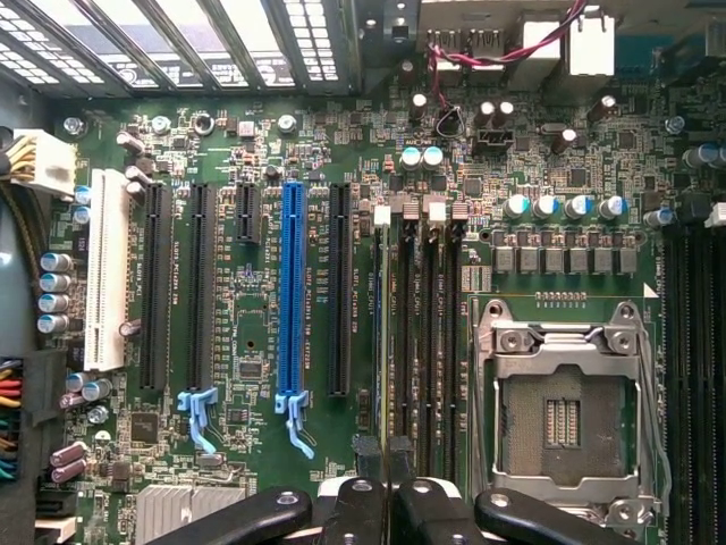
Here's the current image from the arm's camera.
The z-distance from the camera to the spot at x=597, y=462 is 18.8 cm.
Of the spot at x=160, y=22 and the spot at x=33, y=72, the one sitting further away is the spot at x=33, y=72.
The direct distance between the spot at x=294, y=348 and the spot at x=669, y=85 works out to 20.3 cm.
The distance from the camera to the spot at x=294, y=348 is 19.1 cm.
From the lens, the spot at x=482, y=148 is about 19.6 cm away.
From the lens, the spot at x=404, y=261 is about 19.6 cm away.
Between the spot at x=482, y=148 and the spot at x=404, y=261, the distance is 6.1 cm.
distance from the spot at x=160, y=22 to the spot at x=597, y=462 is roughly 24.0 cm
